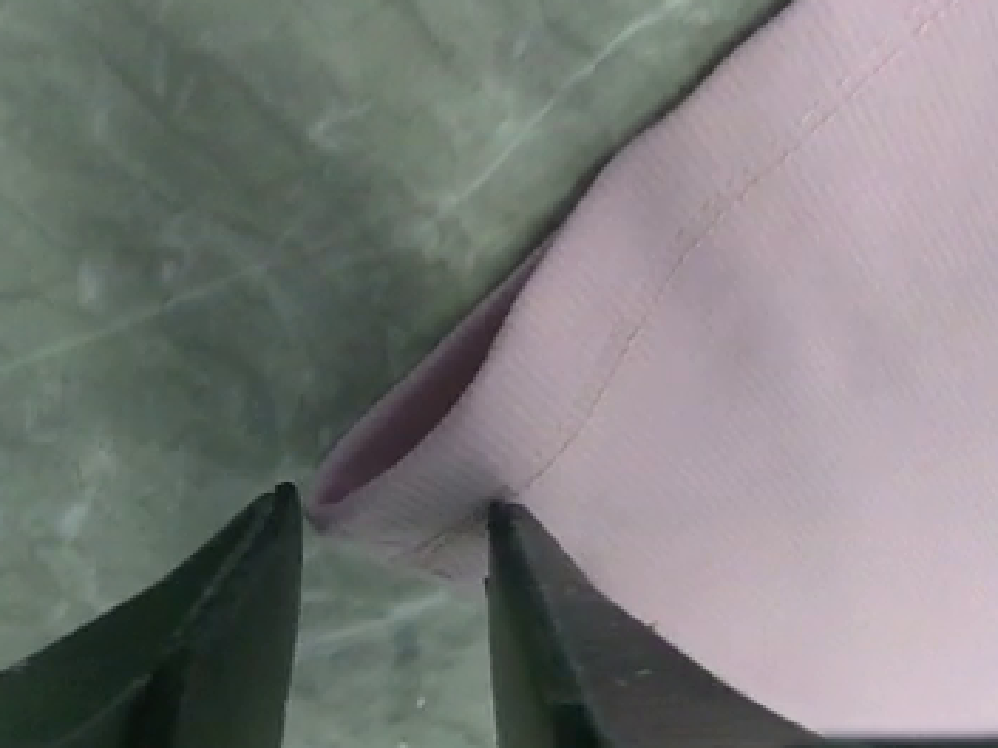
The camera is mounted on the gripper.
fingertip-to-pink fabric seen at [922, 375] lateral offset: Right by 8.2 centimetres.
end effector to the pink fabric axial: 3.2 centimetres.
